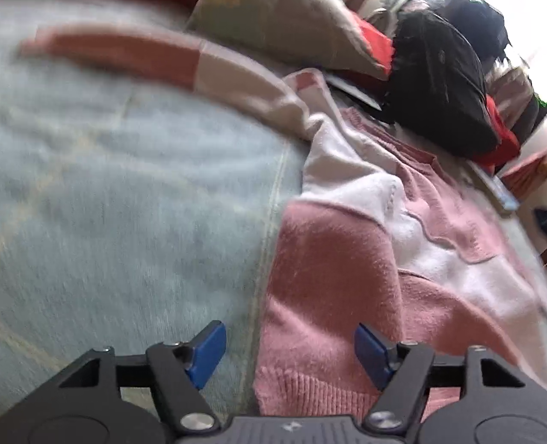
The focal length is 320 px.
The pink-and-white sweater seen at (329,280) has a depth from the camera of 0.190 m.
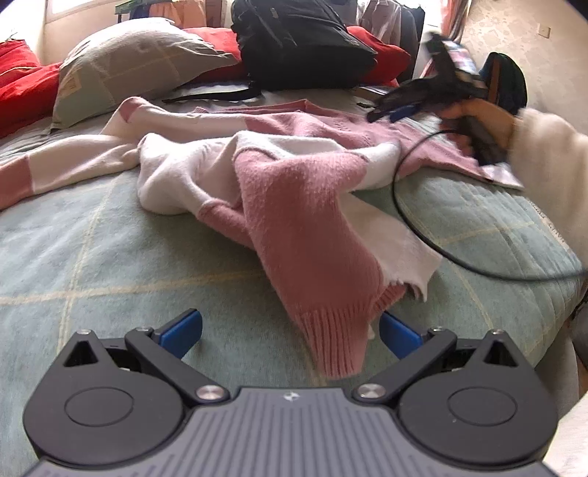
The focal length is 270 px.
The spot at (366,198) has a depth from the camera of 0.273 m.
